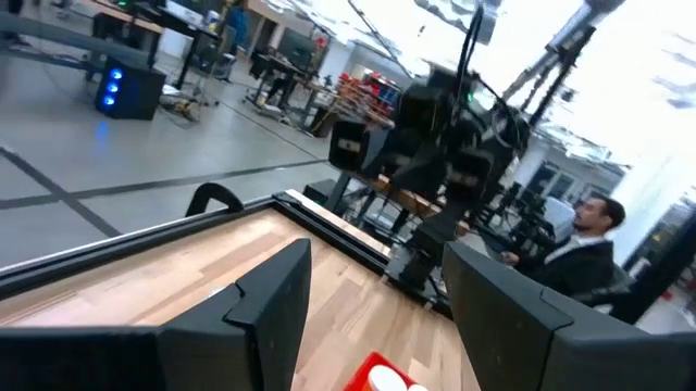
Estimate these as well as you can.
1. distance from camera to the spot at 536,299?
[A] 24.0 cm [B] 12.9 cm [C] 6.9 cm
[C] 6.9 cm
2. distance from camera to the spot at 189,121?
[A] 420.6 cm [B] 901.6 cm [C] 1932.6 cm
[A] 420.6 cm
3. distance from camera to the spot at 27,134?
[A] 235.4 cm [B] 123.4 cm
[A] 235.4 cm
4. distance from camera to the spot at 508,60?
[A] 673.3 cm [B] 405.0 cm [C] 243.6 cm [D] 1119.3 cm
[B] 405.0 cm
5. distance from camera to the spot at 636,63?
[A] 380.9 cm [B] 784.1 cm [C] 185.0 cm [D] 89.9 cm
[A] 380.9 cm
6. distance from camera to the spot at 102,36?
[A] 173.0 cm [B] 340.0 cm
[B] 340.0 cm
